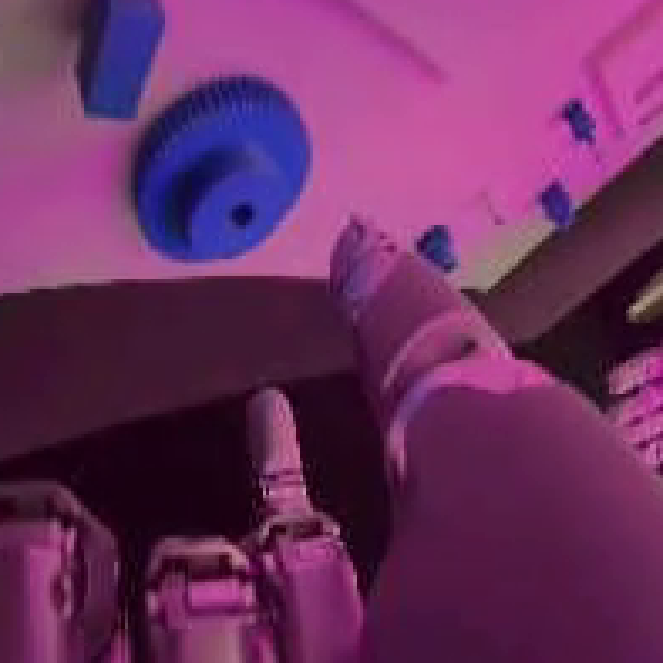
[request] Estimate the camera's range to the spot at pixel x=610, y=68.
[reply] 0.198 meters.
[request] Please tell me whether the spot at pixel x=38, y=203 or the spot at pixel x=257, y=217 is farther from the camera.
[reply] The spot at pixel x=257, y=217.
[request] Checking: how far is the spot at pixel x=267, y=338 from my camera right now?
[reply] 0.300 meters.
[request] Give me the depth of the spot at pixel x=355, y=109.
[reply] 0.174 meters.
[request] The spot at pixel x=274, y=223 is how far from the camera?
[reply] 0.168 meters.
